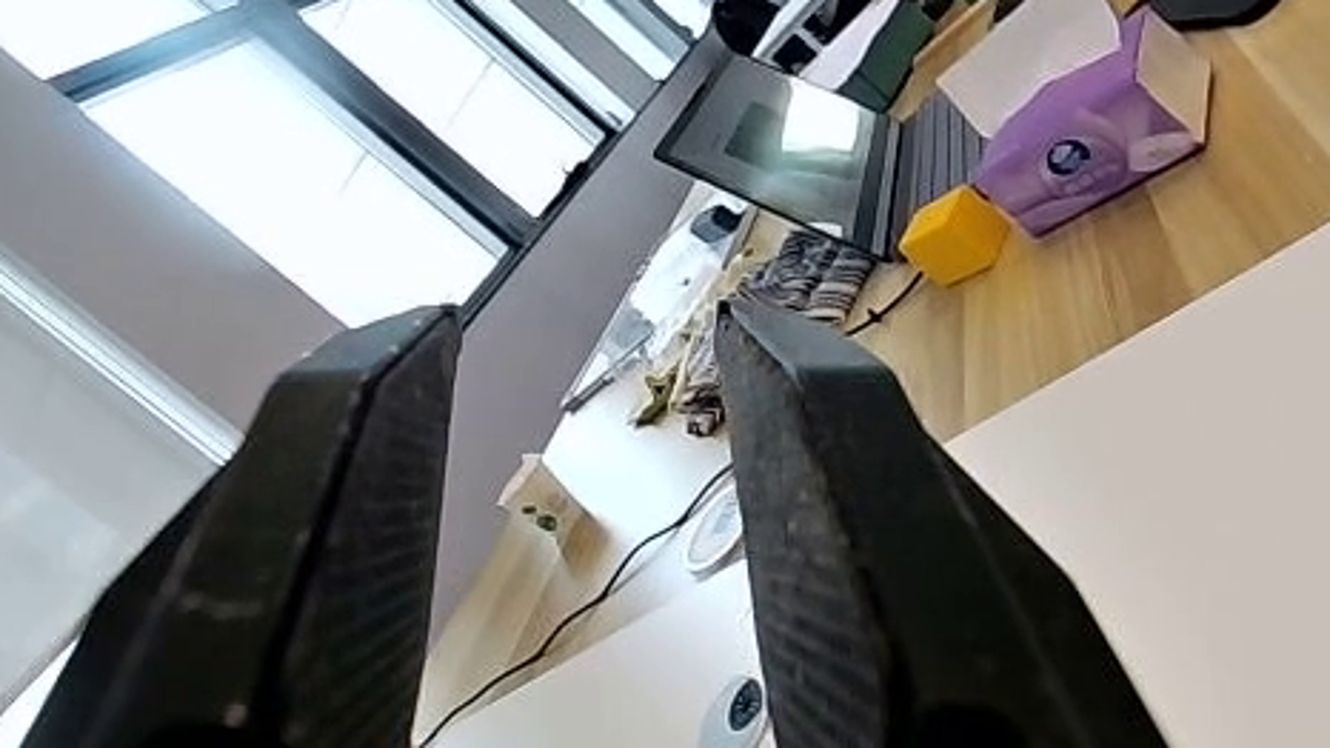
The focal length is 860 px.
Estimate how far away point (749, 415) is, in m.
0.087
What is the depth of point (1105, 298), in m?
0.485
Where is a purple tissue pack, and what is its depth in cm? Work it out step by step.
Position in the image: (1114, 121)
Opposite edges: (1054, 78), (1137, 180)
Size in pixels = sqrt((1137 - 1054)^2 + (180 - 78)^2) = 132 px
Physical size ≈ 8.1 cm
Depth = focal length * physical size / size in pixels = 860 * 8.1 / 132 = 52.8 cm
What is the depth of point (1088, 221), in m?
0.556
